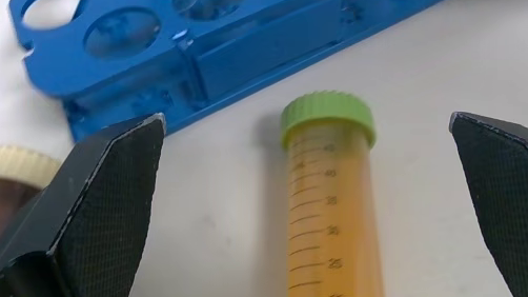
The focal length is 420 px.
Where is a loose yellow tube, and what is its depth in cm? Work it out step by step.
Position in the image: (333, 226)
Edges: (287, 218), (374, 215)
Apparent size = √((374 − 287)² + (218 − 215)²) = 87 px
True size ≈ 2.7 cm
Distance from the camera = focal length × true size ÷ apparent size = 420 × 2.7 ÷ 87 = 13.0 cm
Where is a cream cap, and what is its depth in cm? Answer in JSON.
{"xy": [11, 164], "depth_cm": 13.9}
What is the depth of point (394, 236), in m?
0.146
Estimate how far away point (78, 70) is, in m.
0.148
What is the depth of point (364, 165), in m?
0.138
